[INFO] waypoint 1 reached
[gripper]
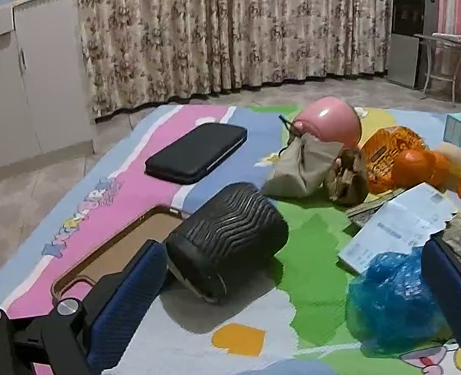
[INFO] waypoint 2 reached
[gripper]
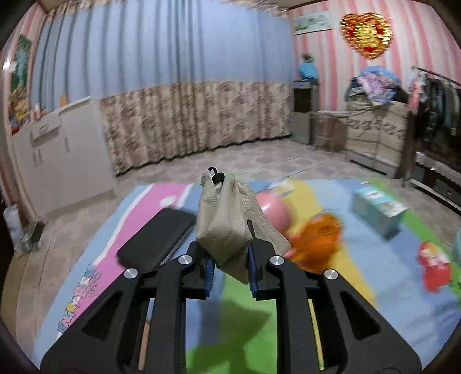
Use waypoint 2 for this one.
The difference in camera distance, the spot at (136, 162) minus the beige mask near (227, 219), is 185.8 cm.
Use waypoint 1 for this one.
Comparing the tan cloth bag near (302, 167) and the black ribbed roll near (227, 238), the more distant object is the tan cloth bag.
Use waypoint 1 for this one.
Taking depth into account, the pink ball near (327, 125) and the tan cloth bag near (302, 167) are 7.4 cm apart.
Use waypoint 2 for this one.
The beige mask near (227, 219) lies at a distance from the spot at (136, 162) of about 219.3 cm.
